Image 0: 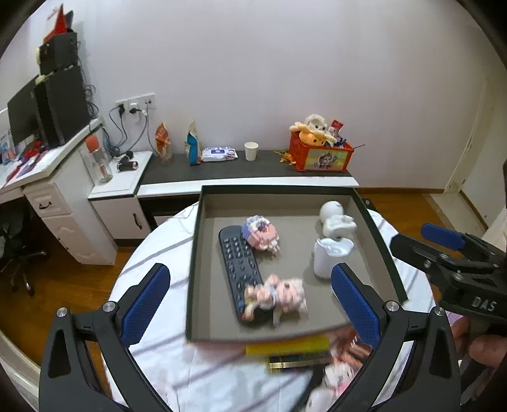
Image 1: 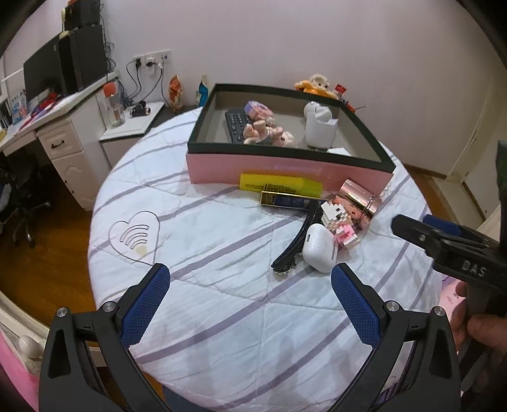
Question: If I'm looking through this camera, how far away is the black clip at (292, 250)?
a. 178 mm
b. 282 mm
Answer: a. 178 mm

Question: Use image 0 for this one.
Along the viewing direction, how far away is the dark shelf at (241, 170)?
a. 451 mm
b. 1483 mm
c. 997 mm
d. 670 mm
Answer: c. 997 mm

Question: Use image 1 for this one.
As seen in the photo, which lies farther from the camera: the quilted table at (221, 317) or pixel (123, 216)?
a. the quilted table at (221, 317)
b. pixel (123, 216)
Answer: b. pixel (123, 216)

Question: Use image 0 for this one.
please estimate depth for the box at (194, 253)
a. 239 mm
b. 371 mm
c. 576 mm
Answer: a. 239 mm

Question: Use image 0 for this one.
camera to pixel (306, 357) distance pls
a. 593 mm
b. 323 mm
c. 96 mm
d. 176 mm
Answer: d. 176 mm

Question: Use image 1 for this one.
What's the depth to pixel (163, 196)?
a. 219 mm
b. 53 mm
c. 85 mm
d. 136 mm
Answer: a. 219 mm

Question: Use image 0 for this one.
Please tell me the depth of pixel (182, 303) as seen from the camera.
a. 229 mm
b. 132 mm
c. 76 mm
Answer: a. 229 mm

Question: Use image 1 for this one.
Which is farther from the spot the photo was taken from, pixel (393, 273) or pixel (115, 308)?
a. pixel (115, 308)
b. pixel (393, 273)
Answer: b. pixel (393, 273)

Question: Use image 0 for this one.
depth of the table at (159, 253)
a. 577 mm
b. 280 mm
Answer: b. 280 mm

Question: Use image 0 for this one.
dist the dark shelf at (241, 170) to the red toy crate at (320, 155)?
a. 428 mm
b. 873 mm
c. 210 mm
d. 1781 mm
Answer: a. 428 mm

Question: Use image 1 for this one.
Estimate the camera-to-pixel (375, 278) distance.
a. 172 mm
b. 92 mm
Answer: a. 172 mm

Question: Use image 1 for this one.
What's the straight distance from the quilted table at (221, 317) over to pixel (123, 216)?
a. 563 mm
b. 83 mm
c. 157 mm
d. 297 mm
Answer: c. 157 mm

